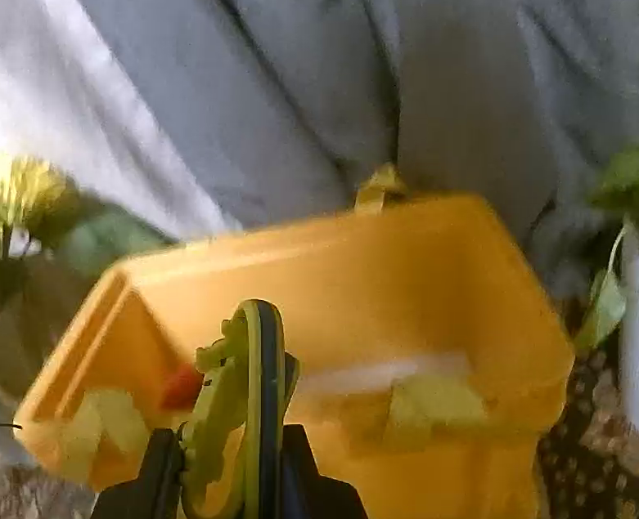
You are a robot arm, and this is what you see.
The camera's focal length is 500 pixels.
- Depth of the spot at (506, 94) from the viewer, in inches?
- The spot at (506, 94) sits about 12.3 inches away.
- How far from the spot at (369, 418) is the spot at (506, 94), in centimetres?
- That's roughly 23.3 centimetres.
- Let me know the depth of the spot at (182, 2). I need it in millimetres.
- The depth is 302 millimetres.
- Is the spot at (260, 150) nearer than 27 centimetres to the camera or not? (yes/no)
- no
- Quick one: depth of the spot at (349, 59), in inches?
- Close to 13.6 inches.
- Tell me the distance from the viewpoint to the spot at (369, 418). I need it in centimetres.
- It's about 20.5 centimetres away.
